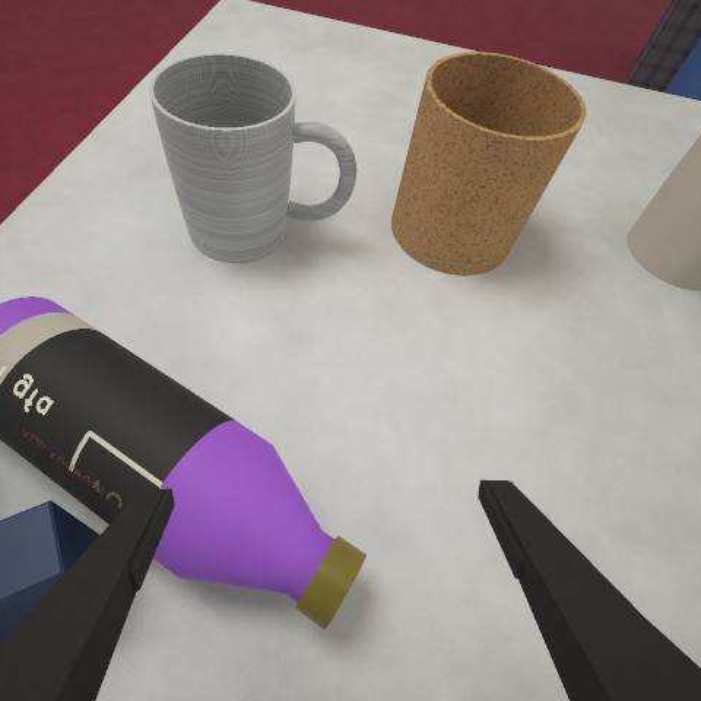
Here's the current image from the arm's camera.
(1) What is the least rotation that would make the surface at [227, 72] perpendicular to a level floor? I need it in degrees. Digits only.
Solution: 1
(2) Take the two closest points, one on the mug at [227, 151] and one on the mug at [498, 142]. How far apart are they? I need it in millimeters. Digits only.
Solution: 35
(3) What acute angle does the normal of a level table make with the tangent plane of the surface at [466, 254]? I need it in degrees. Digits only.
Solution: 1
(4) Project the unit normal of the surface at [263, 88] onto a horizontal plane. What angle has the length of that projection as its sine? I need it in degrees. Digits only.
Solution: 89
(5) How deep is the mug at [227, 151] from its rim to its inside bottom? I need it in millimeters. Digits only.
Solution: 92
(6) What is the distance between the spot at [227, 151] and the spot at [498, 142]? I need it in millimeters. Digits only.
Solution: 134
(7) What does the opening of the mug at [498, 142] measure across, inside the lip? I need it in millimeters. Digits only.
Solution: 82
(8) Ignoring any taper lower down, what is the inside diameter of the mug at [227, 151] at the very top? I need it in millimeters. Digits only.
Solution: 69
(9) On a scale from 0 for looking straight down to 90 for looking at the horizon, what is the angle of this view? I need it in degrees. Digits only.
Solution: 34
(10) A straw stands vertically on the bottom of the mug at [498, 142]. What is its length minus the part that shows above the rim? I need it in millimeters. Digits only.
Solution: 95
